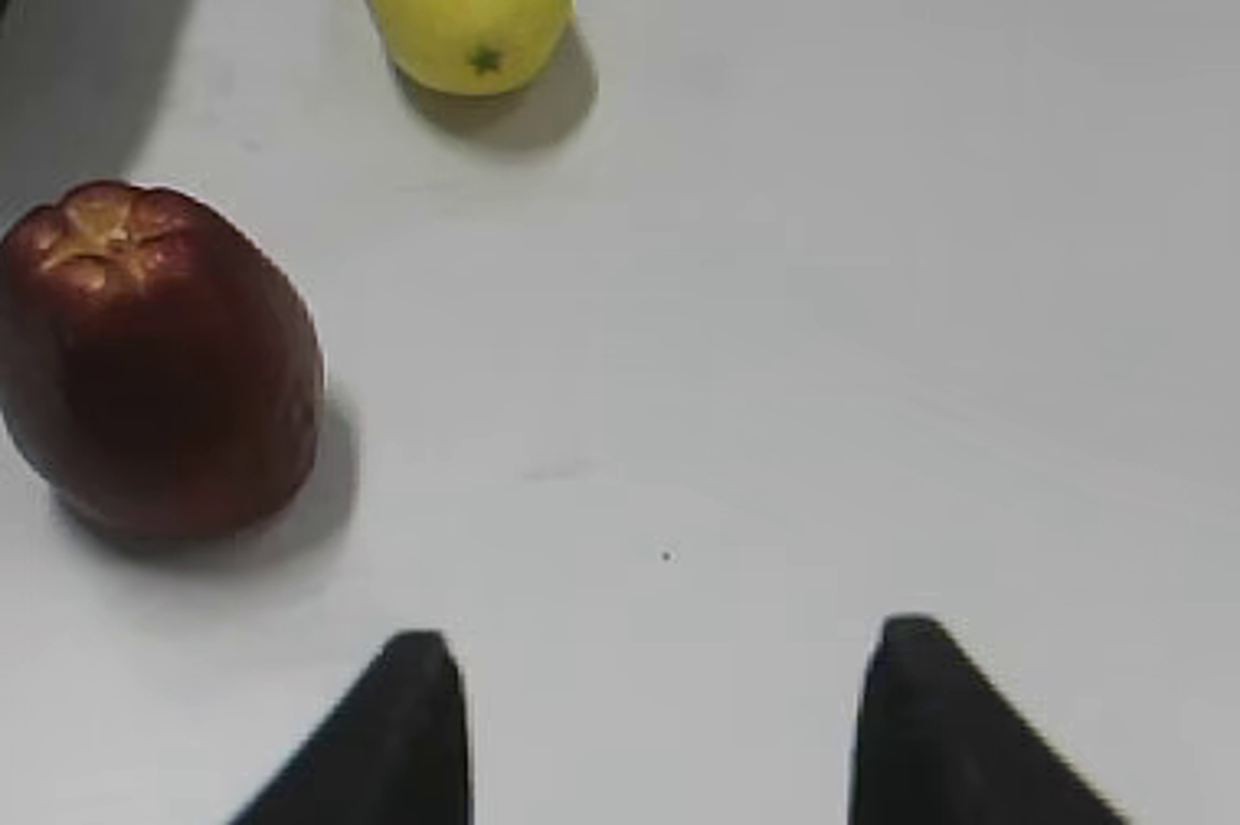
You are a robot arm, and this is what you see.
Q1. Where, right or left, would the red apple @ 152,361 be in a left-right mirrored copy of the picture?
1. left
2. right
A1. 2.

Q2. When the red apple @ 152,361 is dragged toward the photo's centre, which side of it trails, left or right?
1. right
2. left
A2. 2.

